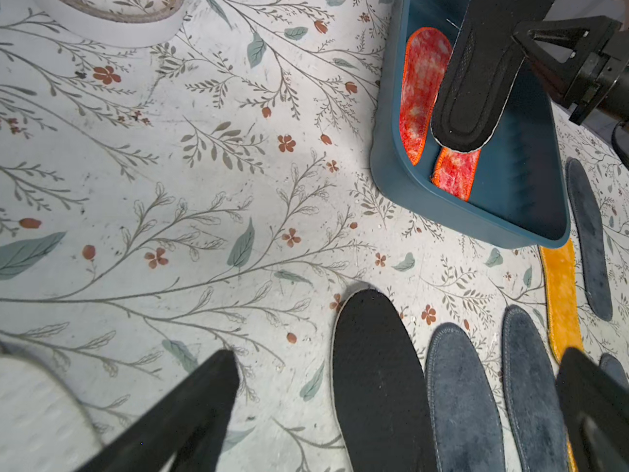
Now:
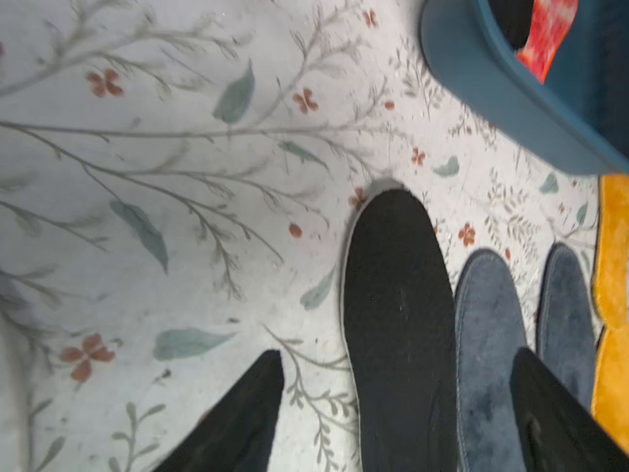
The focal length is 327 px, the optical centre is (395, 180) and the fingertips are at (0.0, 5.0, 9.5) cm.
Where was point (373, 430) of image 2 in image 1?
out of view
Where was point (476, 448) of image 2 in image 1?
out of view
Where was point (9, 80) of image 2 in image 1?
[99, 270]
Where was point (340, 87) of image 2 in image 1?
[315, 221]
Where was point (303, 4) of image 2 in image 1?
[284, 169]
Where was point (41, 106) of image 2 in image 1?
[118, 283]
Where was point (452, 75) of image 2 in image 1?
[397, 194]
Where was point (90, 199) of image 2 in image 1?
[149, 342]
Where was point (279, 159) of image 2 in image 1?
[276, 285]
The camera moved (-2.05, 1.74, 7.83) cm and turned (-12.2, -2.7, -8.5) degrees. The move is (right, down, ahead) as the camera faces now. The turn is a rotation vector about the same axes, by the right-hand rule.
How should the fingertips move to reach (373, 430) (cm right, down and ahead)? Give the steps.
Match in image 1: out of view, so can't triangulate
Depth by eye: about 18.0 cm
Right of the camera: about -1.2 cm
Down from the camera: about 12.9 cm
Offset = (right, down, depth) - fingertips = (-1.2, 12.9, 18.0) - (0.0, 5.0, 9.5) = (-1.2, 7.9, 8.5) cm
Between the fingers? no
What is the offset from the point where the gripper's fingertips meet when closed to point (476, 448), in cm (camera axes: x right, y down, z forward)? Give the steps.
Match in image 1: out of view, so can't triangulate
Depth by eye: about 21.5 cm
Right of the camera: about 5.3 cm
Down from the camera: about 16.6 cm
Offset = (right, down, depth) - fingertips = (5.3, 16.6, 21.5) - (0.0, 5.0, 9.5) = (5.3, 11.6, 12.0) cm
Between the fingers? no
